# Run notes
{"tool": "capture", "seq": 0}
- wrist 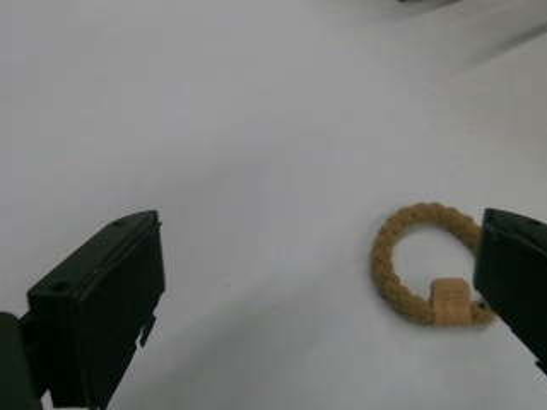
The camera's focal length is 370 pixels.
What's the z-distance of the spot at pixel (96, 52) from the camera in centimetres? Roughly 23.1 centimetres.
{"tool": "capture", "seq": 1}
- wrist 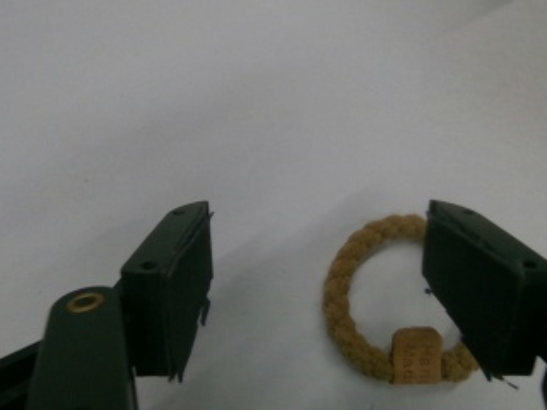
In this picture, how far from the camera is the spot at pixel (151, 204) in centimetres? About 13.5 centimetres from the camera.
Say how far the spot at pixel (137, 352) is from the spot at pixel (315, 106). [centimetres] Close to 12.3 centimetres.
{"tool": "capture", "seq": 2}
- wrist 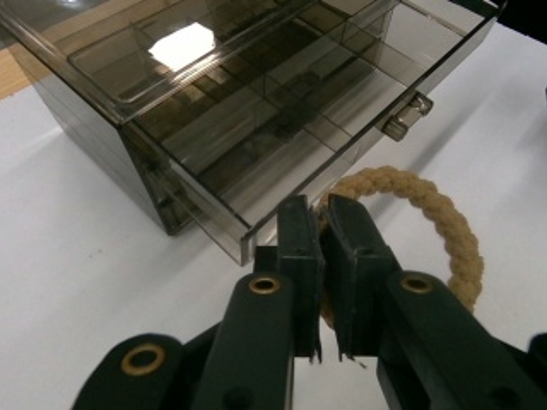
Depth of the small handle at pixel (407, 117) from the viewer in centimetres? Looks like 19.4 centimetres.
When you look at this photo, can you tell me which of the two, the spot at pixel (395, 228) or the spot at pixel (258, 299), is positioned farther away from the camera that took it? the spot at pixel (395, 228)
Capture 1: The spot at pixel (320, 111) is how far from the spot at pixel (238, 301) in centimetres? ~8.7 centimetres
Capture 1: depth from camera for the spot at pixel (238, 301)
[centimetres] Maybe 12.1 centimetres.
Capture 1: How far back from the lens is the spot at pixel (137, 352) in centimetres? The depth is 6.8 centimetres.
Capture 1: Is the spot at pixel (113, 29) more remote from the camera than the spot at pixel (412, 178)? yes
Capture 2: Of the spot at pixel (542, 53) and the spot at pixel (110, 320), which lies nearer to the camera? The spot at pixel (110, 320) is nearer.
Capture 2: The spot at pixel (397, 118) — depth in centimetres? Somewhere near 19.1 centimetres.
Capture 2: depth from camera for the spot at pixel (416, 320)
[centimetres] 6.2 centimetres.
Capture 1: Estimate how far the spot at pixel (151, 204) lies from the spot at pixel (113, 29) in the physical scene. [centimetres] I'd say 9.6 centimetres.
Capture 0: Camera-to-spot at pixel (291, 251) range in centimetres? Roughly 15.5 centimetres.
